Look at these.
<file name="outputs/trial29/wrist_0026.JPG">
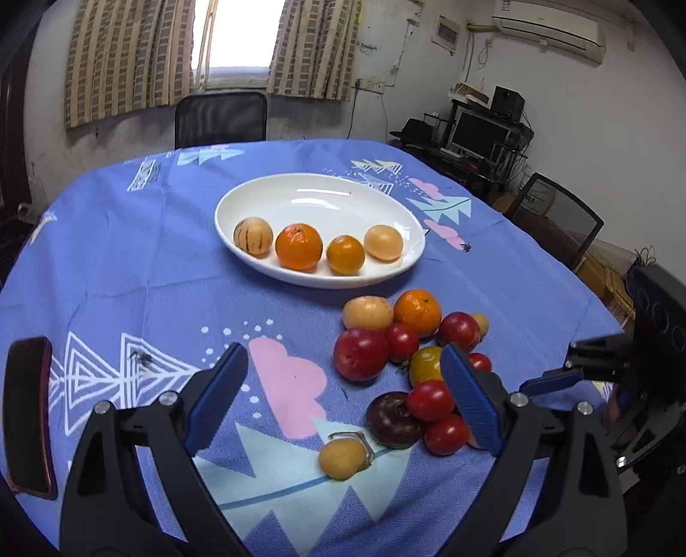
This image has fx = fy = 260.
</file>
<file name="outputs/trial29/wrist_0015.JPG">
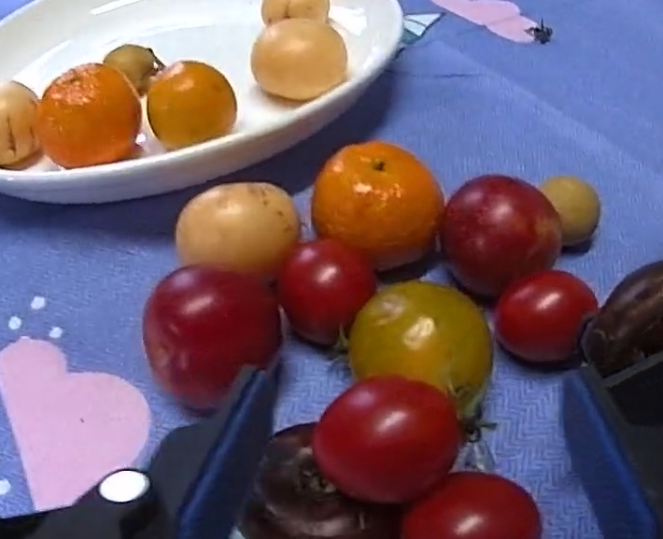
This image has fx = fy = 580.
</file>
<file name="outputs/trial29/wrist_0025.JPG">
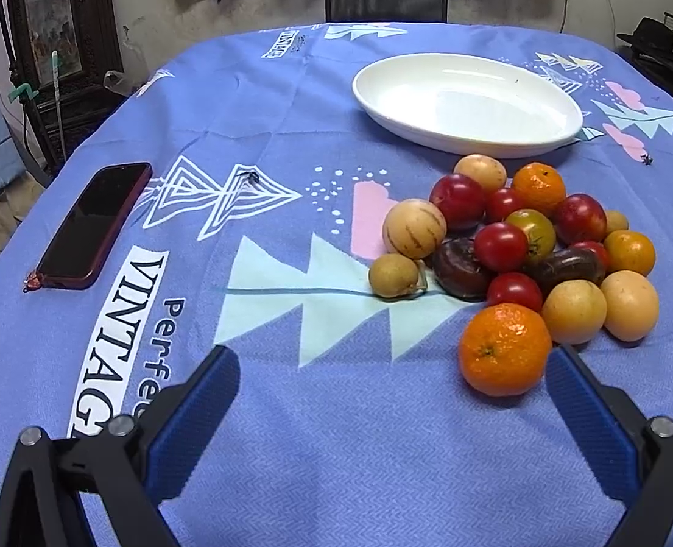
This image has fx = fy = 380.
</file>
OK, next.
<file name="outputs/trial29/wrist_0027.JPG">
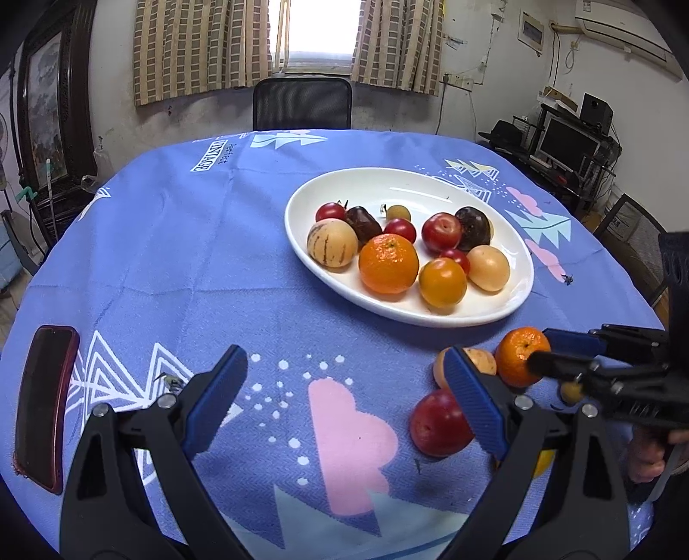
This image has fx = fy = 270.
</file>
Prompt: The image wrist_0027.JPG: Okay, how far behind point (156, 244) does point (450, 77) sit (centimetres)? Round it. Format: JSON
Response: {"value_cm": 88}

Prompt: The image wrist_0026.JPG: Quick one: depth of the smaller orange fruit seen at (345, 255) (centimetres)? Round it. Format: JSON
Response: {"value_cm": 25}

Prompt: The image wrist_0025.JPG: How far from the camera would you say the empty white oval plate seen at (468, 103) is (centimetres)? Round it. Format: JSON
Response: {"value_cm": 38}

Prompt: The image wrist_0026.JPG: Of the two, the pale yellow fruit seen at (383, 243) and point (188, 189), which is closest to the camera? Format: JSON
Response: {"value": "pale yellow fruit seen at (383, 243)"}

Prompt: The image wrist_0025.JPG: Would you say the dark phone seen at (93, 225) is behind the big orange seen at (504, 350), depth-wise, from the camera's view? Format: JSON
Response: {"value": true}

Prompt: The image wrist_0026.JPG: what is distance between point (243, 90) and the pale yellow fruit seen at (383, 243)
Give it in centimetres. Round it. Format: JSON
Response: {"value_cm": 130}

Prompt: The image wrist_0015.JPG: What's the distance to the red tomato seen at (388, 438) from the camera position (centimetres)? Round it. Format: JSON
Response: {"value_cm": 11}

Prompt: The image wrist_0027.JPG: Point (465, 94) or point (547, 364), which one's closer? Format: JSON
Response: {"value": "point (547, 364)"}

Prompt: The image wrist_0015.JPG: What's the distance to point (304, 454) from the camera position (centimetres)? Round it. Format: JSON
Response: {"value_cm": 14}

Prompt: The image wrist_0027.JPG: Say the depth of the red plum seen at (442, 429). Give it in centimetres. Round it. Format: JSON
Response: {"value_cm": 11}

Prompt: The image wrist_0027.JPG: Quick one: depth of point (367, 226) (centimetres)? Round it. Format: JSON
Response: {"value_cm": 23}

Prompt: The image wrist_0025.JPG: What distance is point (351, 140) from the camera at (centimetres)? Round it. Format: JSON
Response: {"value_cm": 35}

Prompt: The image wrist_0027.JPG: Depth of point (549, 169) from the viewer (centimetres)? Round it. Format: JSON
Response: {"value_cm": 101}

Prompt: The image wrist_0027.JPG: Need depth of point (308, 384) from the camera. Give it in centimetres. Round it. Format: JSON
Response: {"value_cm": 16}

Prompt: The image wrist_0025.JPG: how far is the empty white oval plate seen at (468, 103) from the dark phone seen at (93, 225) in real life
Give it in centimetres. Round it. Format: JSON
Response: {"value_cm": 42}

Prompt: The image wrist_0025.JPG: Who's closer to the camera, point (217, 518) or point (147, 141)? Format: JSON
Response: {"value": "point (217, 518)"}

